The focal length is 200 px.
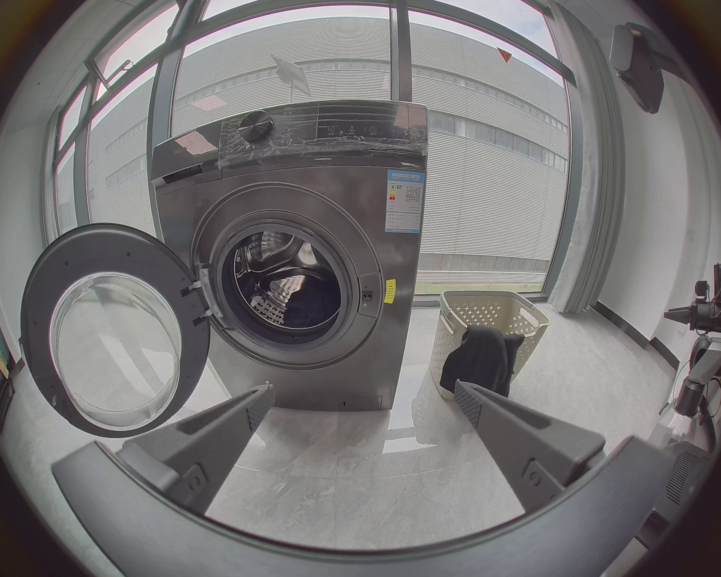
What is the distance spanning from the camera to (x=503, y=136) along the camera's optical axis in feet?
2.831

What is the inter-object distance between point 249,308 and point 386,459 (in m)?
0.601

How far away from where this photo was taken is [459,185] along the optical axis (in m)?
1.008

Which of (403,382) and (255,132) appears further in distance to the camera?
(403,382)

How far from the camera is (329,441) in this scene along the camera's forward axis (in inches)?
20.27

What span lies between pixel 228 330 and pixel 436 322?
1.033m

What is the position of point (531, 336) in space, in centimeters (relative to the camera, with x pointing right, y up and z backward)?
(55.6, -15.4, -49.5)

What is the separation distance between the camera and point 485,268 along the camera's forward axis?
1.265m

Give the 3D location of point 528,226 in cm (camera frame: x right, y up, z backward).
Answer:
(126.0, 46.4, -113.6)

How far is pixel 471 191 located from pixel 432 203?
27.4cm

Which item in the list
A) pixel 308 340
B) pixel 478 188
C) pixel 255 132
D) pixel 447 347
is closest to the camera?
pixel 255 132

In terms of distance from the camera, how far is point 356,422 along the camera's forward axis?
580 mm

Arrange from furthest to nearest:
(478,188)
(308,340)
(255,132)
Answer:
(478,188)
(308,340)
(255,132)

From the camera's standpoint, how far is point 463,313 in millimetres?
737

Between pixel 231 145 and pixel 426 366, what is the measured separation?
97.0cm

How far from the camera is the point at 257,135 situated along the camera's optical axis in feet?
0.833

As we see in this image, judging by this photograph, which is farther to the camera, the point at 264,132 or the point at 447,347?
the point at 447,347

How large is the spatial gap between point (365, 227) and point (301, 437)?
64.8 cm

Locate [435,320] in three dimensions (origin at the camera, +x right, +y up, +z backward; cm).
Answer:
(45.6, -19.1, -112.9)

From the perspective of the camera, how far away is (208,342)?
405 mm

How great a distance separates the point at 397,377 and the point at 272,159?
0.592 metres

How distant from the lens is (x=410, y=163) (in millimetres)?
292

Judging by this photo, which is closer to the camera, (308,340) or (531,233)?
(308,340)
